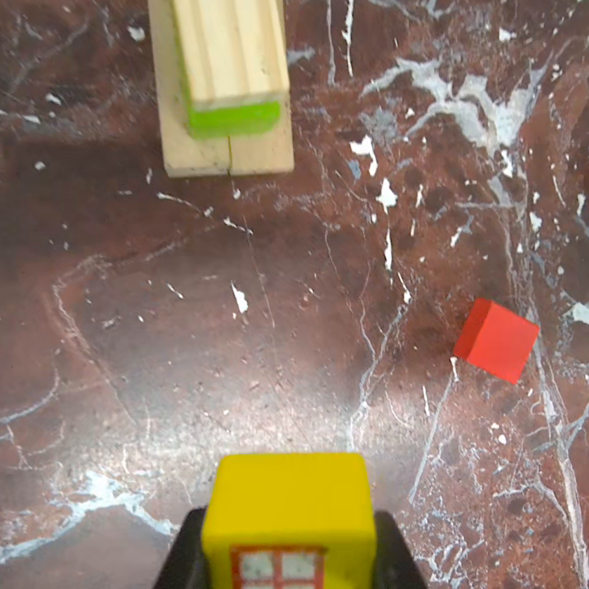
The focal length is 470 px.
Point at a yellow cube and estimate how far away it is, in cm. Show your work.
Position in the image: (287, 533)
Endpoints: (205, 554), (374, 554)
Apparent span = 374 - 205 = 169 px
Actual span ~ 2.9 cm
Distance from the camera = focal length * actual span / apparent span = 470 * 2.9 / 169 = 8.1 cm
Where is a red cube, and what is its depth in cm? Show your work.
Position in the image: (498, 337)
Endpoints: (464, 325), (529, 355)
Apparent span = sqrt((529 - 464)**2 + (355 - 325)**2) = 72 px
Actual span ~ 3.5 cm
Distance from the camera = focal length * actual span / apparent span = 470 * 3.5 / 72 = 22.8 cm
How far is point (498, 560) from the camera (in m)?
0.260
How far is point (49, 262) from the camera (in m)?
0.198
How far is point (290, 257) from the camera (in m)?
0.220
